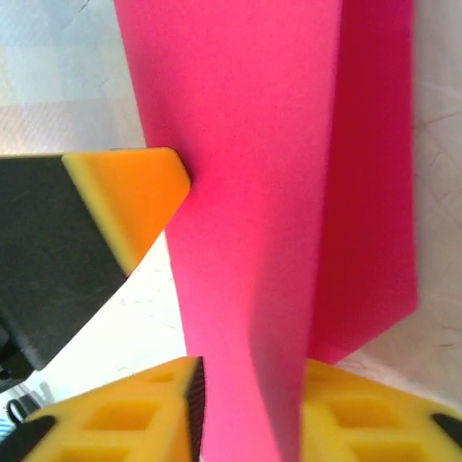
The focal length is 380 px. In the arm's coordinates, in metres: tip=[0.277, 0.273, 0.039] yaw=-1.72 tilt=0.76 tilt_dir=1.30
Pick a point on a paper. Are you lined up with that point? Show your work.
Paper: at (249, 145)
Going straight down, the gripper lands at: (288, 338)
Gap right in the picture: about -0.018 m
Gap up in the picture: about 0.052 m
Picture right, in the arm's axes = (cos(yaw), sin(yaw)) = (cos(-1.72), sin(-1.72)) = (-0.149, -0.989)
Picture up, in the arm's axes = (-sin(yaw), cos(yaw)) = (0.989, -0.149)
Move = gap right * picture right + gap up * picture up = -0.018 * (-0.149, -0.989) + 0.052 * (0.989, -0.149) = (0.054, 0.010) m
New position = tip + move = (0.277, 0.273) + (0.054, 0.010) = (0.331, 0.283) m
Length of the move = sqrt(0.054^2 + 0.010^2) = 0.055 m
Lined up (within 0.02 m)? 0.055 >= 0.02, so no
